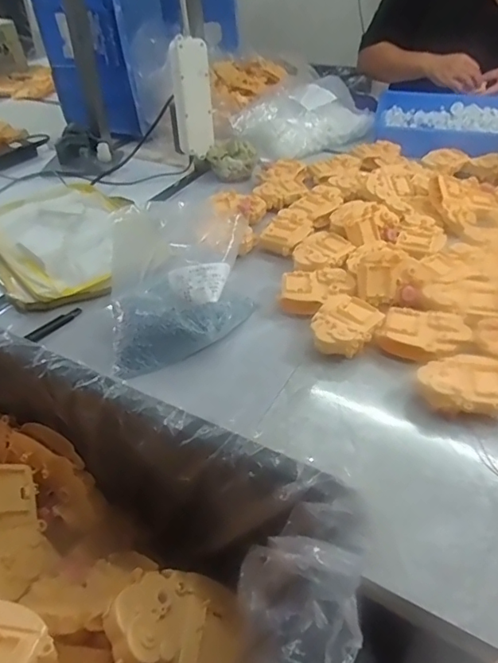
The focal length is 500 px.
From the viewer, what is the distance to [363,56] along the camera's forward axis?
133.7 centimetres

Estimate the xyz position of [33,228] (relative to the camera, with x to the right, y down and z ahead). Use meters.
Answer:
(-0.341, -0.163, 0.789)

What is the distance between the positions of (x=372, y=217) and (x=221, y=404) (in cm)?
37.9

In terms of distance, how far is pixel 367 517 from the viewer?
449 mm

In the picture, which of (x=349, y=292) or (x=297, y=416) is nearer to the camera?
(x=297, y=416)

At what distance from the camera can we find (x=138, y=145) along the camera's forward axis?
114.5cm

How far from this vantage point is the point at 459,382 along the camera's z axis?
525 mm

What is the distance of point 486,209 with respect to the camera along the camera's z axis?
0.820 m

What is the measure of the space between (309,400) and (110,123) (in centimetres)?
87.0

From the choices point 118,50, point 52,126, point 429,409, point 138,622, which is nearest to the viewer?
point 138,622

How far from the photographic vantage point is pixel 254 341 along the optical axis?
2.107 ft

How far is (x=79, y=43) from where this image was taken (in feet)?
3.342

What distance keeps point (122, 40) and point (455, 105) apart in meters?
0.750

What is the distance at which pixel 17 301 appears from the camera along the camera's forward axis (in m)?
0.680

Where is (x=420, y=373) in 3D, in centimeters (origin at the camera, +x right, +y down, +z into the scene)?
(18.5, 4.5, 53.7)

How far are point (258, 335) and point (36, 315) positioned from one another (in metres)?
0.301

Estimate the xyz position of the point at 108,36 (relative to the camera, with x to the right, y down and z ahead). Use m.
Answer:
(-0.291, -0.610, 1.030)

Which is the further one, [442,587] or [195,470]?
[442,587]

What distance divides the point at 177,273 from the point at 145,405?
26.9cm

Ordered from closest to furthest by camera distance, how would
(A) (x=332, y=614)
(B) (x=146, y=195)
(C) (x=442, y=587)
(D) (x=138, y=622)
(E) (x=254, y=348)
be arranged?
(A) (x=332, y=614)
(D) (x=138, y=622)
(C) (x=442, y=587)
(E) (x=254, y=348)
(B) (x=146, y=195)

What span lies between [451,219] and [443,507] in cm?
49.2

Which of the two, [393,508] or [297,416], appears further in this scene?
[297,416]

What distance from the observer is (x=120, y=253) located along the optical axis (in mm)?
562
